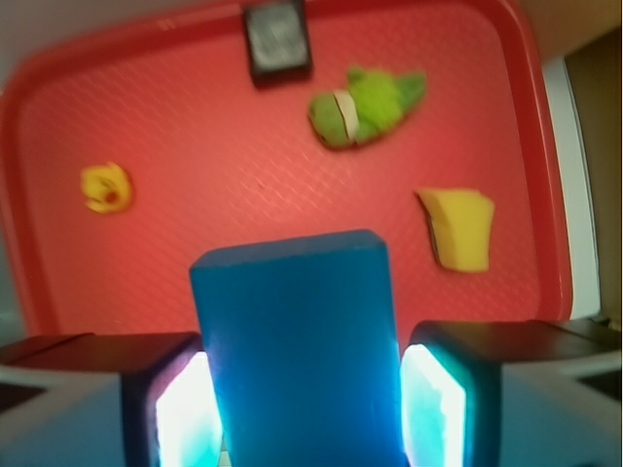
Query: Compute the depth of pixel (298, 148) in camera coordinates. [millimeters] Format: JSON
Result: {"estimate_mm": 232}
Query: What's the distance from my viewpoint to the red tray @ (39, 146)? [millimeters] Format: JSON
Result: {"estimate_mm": 221}
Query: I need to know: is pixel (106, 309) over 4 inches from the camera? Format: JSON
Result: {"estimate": true}
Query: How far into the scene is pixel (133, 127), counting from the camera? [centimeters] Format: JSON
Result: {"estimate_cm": 22.4}
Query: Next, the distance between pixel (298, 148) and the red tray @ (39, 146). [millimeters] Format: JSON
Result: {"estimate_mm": 191}
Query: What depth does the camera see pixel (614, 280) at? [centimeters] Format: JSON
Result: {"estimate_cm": 22.8}
